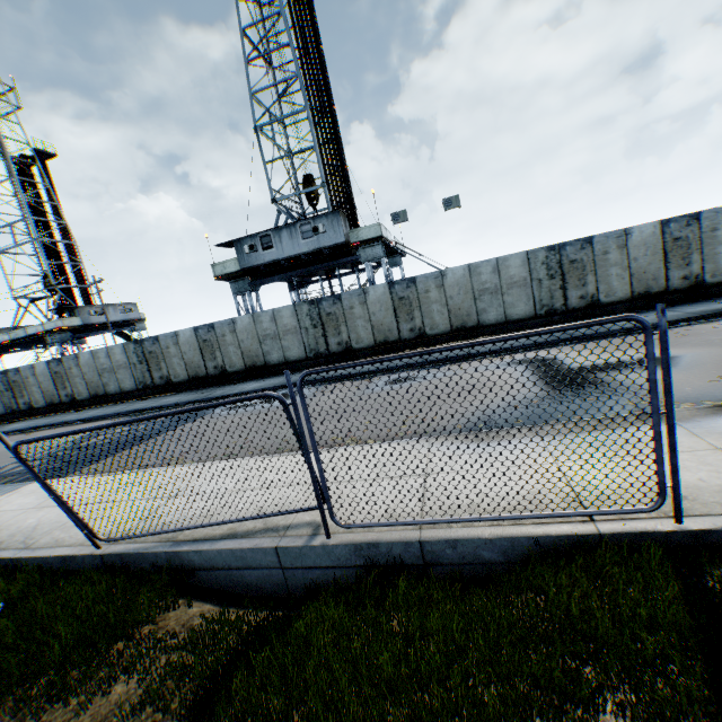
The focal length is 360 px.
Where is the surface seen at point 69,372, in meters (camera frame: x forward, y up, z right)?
(22.42, -0.74, -18.11)

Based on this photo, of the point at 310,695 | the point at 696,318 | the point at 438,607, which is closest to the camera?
the point at 310,695

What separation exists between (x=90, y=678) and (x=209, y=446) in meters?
6.90

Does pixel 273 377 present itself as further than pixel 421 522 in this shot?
Yes

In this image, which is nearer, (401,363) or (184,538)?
(184,538)

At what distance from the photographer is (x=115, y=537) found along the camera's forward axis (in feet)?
17.8

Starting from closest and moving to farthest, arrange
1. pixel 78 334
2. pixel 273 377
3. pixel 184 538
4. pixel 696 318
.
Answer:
pixel 184 538, pixel 696 318, pixel 273 377, pixel 78 334

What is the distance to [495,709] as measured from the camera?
8.12ft

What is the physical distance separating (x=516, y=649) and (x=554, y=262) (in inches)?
616

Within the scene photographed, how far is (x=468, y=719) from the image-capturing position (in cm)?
240

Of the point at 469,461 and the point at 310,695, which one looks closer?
the point at 310,695

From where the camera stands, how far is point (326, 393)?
1345cm

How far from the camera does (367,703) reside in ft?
8.51

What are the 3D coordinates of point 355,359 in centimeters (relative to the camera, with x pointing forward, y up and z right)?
(1803, 8, -25)

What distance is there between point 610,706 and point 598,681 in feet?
0.52

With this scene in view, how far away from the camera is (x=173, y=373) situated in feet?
68.0

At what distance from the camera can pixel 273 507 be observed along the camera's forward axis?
18.6ft

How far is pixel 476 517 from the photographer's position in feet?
13.4

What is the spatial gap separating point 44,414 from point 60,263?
26.4 meters

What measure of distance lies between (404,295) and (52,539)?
14409 mm

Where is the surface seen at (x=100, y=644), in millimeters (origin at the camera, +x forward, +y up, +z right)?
(3934, -3092, -2833)

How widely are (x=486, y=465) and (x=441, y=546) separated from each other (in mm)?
1776

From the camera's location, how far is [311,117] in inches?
966
